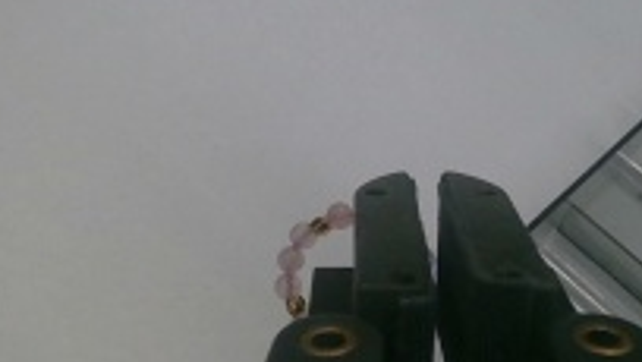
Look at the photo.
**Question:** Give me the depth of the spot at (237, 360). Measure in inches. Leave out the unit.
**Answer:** 8.3

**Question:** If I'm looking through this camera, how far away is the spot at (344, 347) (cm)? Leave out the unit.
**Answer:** 7.0

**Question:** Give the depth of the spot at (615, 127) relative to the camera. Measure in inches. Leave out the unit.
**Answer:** 10.7

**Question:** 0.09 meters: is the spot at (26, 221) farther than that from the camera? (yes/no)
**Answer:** Yes

